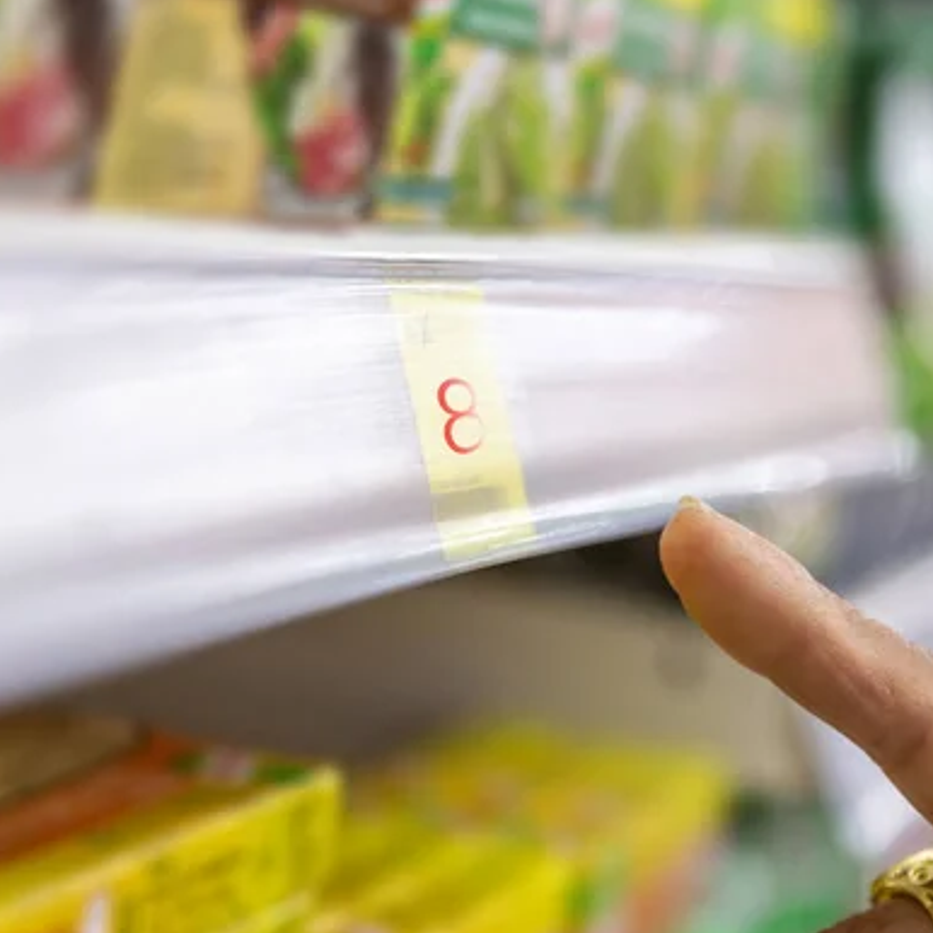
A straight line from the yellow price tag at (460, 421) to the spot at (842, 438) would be 17.6 cm long.
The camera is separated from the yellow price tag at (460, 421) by 38.2 cm.
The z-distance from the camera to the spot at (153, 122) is 47.5 cm.
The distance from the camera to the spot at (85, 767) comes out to 47.5 cm.
